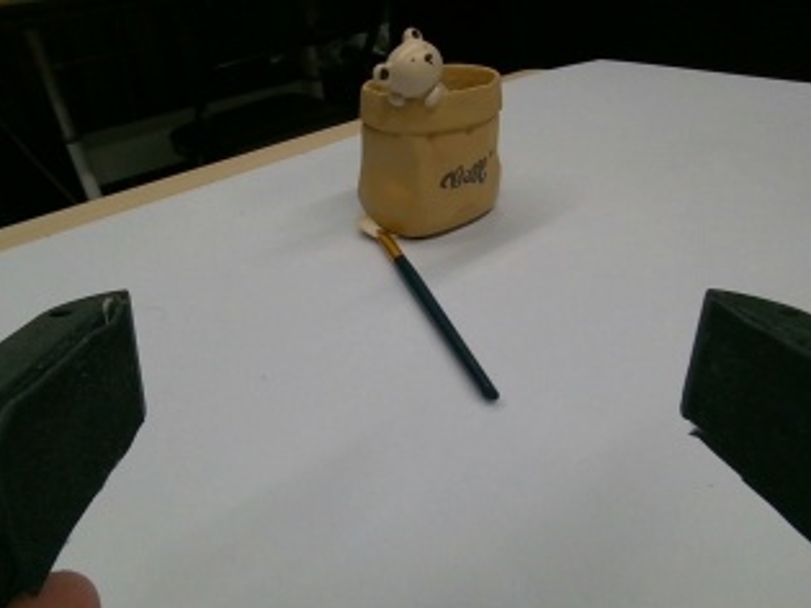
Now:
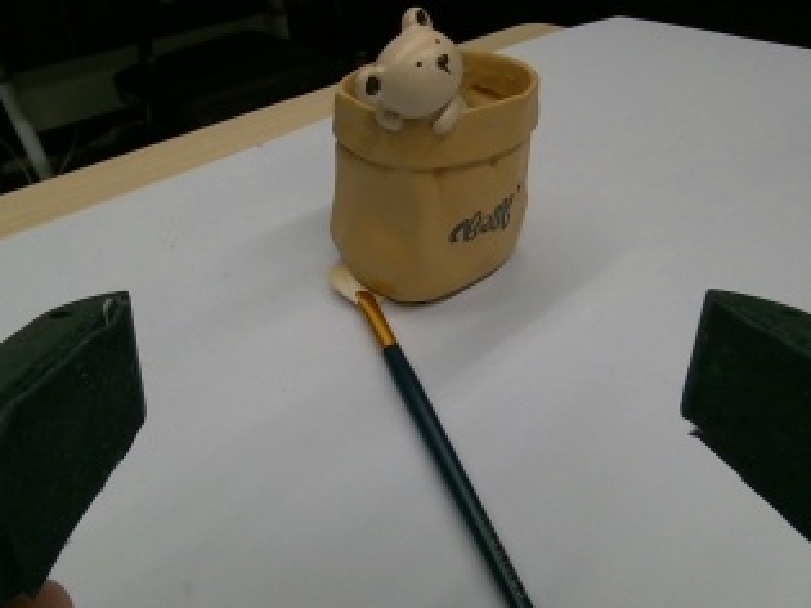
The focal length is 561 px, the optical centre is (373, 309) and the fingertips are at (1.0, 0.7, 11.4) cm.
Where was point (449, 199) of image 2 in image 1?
[439, 155]
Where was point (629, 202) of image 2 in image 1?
[585, 178]
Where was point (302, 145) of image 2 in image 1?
[337, 152]
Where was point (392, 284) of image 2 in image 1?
[401, 222]
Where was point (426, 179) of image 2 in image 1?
[422, 140]
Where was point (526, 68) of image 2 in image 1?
[491, 71]
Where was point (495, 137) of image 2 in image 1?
[469, 112]
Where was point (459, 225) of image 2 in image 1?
[447, 175]
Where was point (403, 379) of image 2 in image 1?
[410, 277]
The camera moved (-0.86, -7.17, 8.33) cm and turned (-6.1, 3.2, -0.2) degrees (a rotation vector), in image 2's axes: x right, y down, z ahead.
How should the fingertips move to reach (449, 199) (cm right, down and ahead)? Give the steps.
Same point in image 1: (439, 155)
Lens distortion: small
Without the rotation = (439, 155) rotated by (6.1, -3.2, 0.2) degrees = (410, 90)
Shift in y = 90 - 199 = -109 px
Pixels from centre = 90 - 309 = -219 px
Depth = (focal length * move down - pixels from centre * move ahead) / shift = (561 * (-7.17) - (-219) * 8.33) / (-109) = (-4022.37 - (-1824.27)) / (-109) = -2198.1 / (-109) = 20.2 cm
Right of the camera = (x - centre x) * depth / focal length = (449 - 373) * 20.2 / 561 = 2.7 cm
Down from the camera = (y - centre y) * depth / focal length = (199 - 309) * 20.2 / 561 = -4.0 cm
From the fingertips = (right, down, depth) - fingertips = (2.7, -4.0, 20.2) - (1.0, 0.7, 11.4) = (1.7, -4.7, 8.8) cm
Between the fingers? no
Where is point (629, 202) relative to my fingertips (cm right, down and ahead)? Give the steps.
Same point in image 1: (585, 178)
Lens distortion: small
Without the rotation = (585, 178) rotated by (6.1, -3.2, 0.2) degrees = (556, 117)
Shift in y = 117 - 202 = -85 px
Pixels from centre = 117 - 309 = -192 px
Depth = (focal length * move down - pixels from centre * move ahead) / shift = (561 * (-7.17) - (-192) * 8.33) / (-85) = (-4022.37 - (-1599.36)) / (-85) = -2423.01 / (-85) = 28.5 cm
Right of the camera = (x - centre x) * depth / focal length = (629 - 373) * 28.5 / 561 = 13.0 cm
Down from the camera = (y - centre y) * depth / focal length = (202 - 309) * 28.5 / 561 = -5.4 cm
From the fingertips = (right, down, depth) - fingertips = (13.0, -5.4, 28.5) - (1.0, 0.7, 11.4) = (12.0, -6.1, 17.1) cm
Between the fingers? no
